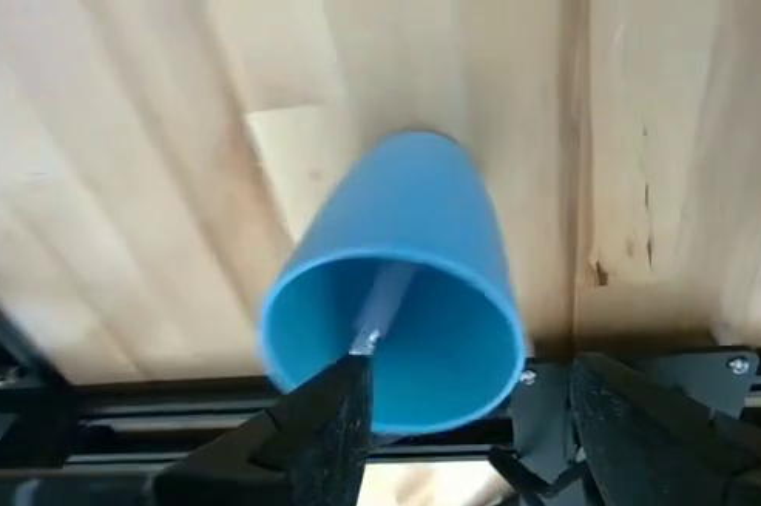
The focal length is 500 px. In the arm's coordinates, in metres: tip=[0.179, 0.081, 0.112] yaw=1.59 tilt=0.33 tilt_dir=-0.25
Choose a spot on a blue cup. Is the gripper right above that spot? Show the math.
Blue cup: pixel (406, 213)
Where the gripper would land: (482, 230)
Offset right in the picture ≈ -0.021 m
Offset up in the picture ≈ 0.014 m
Picture right, in the arm's axes = (cos(yaw), sin(yaw)) = (cos(1.59), sin(1.59)) = (-0.019, 1.000)
Picture up, in the arm's axes = (-sin(yaw), cos(yaw)) = (-1.000, -0.019)
Move = offset right · picture right + offset up · picture up = -0.021 · (-0.019, 1.000) + 0.014 · (-1.000, -0.019) = (-0.014, -0.021) m
Goal = tip + move = (0.179, 0.081) + (-0.014, -0.021) = (0.165, 0.060) m
Distance to move = √((-0.014)² + (-0.021)²) = 0.025 m
Lined up (within 0.02 m)? 0.025 ≥ 0.02, so no
